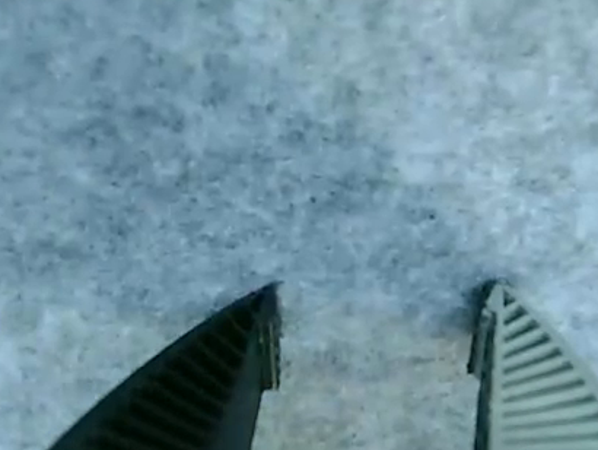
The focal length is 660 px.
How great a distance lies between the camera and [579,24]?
0.102 metres

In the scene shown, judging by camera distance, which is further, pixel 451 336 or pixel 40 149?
pixel 451 336

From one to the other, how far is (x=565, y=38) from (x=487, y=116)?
0.65 inches

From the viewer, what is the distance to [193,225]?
121 mm

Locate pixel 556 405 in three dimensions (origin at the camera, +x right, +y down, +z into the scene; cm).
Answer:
(3.6, 2.5, 9.1)

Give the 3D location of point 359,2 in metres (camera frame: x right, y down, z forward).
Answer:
(0.009, -0.034, 0.101)

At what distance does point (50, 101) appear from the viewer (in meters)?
0.108

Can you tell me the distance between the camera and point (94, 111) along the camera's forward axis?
0.359 feet

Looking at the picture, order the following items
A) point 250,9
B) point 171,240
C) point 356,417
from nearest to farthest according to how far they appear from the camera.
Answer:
point 250,9 → point 171,240 → point 356,417

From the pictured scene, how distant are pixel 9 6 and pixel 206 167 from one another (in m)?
0.039

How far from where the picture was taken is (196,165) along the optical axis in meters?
0.115

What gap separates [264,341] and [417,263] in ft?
0.106

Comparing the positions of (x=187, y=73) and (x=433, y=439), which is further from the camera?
(x=433, y=439)

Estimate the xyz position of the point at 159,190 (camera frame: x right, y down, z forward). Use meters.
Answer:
(-0.025, -0.006, 0.117)

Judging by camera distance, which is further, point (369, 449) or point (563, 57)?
point (369, 449)

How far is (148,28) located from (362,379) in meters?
0.082

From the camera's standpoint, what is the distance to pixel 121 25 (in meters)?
0.102

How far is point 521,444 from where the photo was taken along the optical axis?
0.086 metres

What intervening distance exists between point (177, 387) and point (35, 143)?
4.7 centimetres

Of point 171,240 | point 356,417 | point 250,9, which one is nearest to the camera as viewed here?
point 250,9

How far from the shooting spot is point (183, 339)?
111mm

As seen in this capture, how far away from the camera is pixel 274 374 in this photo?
12.5cm

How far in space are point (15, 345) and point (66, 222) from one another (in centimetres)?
3.1
